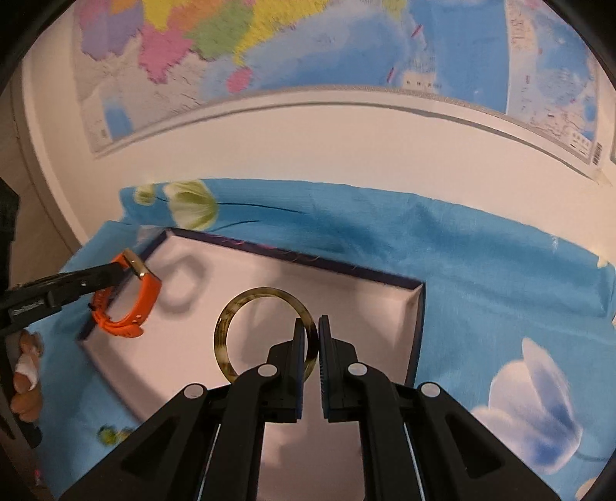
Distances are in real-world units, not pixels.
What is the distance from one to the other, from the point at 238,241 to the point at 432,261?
209mm

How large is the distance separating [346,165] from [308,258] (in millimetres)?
115

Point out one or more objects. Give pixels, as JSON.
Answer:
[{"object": "mottled bangle", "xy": [266, 332]}]

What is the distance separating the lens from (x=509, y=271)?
199mm

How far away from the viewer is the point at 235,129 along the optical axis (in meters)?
0.244

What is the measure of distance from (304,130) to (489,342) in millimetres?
273

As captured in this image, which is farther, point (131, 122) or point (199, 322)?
point (131, 122)

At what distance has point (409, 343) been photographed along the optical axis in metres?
0.154

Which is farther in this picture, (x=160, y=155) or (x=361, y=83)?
(x=160, y=155)

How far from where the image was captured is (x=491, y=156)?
163 millimetres

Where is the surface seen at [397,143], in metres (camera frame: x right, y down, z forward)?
(0.087, -0.122, 0.199)

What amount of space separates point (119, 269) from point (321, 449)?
0.201 m

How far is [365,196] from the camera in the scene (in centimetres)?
24.2

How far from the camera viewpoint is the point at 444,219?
21.6cm

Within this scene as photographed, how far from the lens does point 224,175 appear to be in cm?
30.0

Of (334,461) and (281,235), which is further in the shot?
(281,235)

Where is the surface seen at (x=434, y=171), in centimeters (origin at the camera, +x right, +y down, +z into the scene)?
(12.8, -9.7, 20.4)

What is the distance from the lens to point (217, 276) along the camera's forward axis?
0.232 meters
